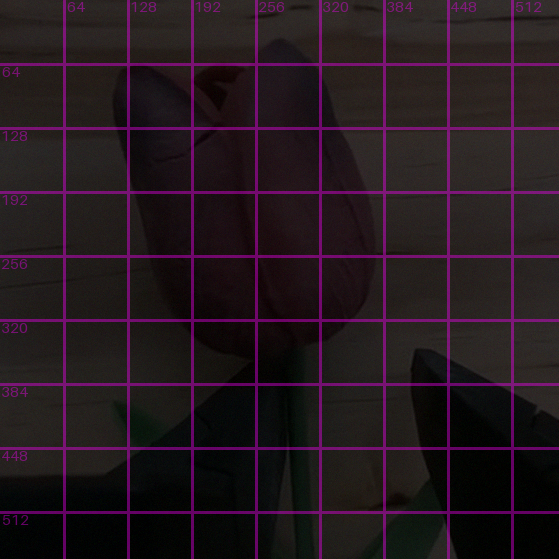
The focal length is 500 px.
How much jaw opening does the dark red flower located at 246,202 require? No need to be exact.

35 mm

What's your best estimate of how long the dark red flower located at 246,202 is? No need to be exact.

52 mm

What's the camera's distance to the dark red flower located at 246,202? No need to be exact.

74 mm

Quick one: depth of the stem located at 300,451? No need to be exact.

111 mm

